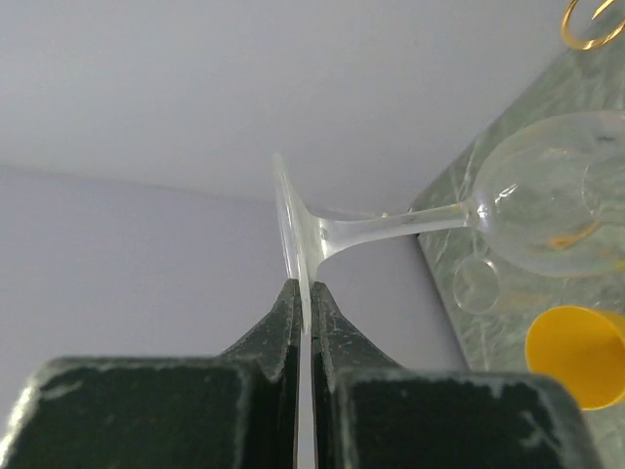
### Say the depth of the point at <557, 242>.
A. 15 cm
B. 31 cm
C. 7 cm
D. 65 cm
A.

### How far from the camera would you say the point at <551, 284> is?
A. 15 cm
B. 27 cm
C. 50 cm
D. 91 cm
C.

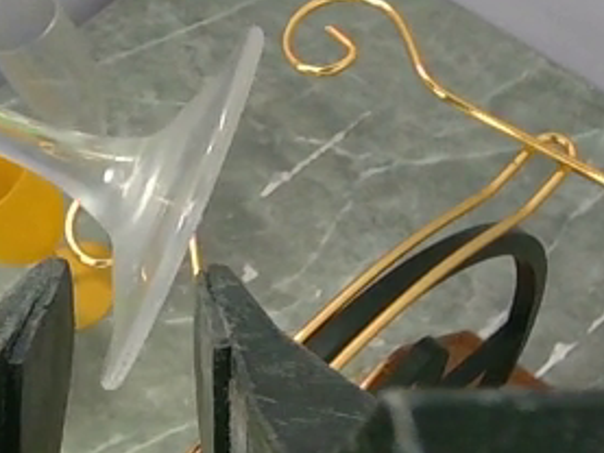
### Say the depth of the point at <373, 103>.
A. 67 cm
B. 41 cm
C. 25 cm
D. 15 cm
A.

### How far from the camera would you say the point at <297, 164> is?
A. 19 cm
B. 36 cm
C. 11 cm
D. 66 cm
D.

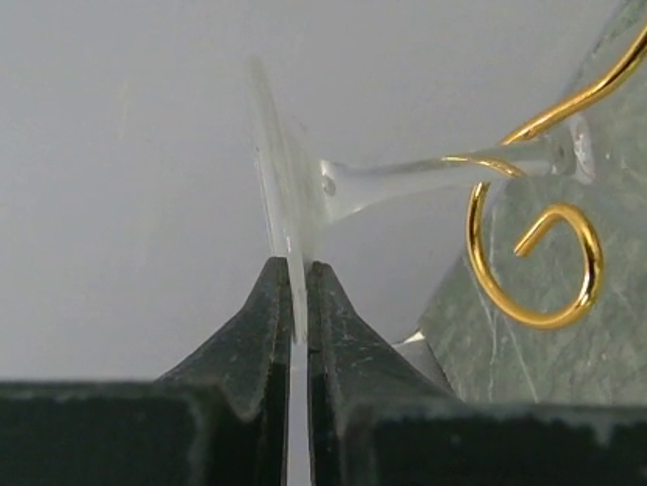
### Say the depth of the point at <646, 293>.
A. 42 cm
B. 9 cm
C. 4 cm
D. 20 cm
A.

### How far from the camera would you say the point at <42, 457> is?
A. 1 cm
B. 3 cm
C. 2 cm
B.

